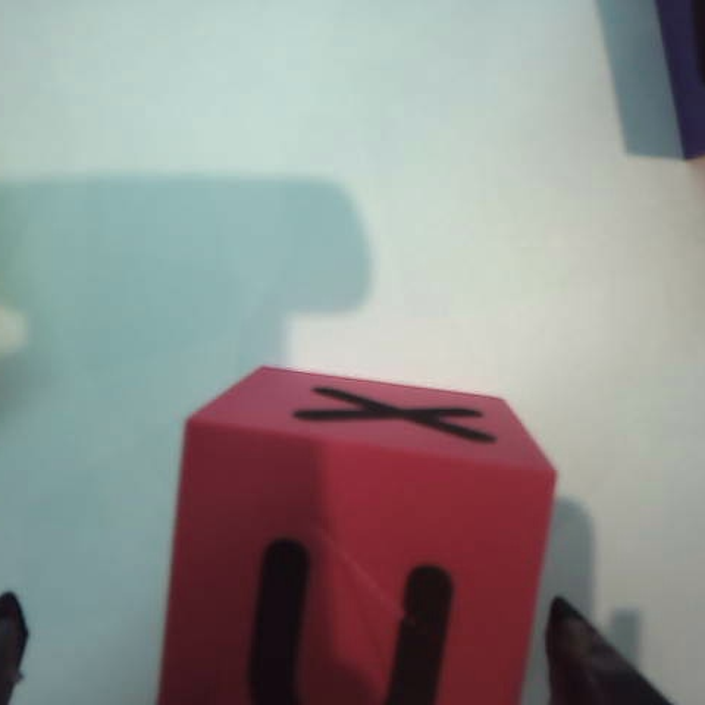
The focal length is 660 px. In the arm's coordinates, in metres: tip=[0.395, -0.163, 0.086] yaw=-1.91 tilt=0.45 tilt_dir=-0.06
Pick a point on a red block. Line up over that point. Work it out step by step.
Red block: at (354, 542)
Spot straight below the gripper: (280, 621)
Offset right in the picture ≈ 0.011 m
Offset up in the picture ≈ 0.013 m
Picture right, in the arm's axes = (cos(yaw), sin(yaw)) = (cos(-1.91), sin(-1.91)) = (-0.333, -0.943)
Picture up, in the arm's axes = (-sin(yaw), cos(yaw)) = (0.943, -0.333)
Move = offset right × picture right + offset up × picture up = 0.011 × (-0.333, -0.943) + 0.013 × (0.943, -0.333) = (0.009, -0.015) m
Target = tip + move = (0.395, -0.163) + (0.009, -0.015) = (0.404, -0.178) m
Distance to move = √(0.009² + (-0.015)²) = 0.017 m
Lined up to begin with (within 0.02 m)? 0.017 < 0.02, so yes
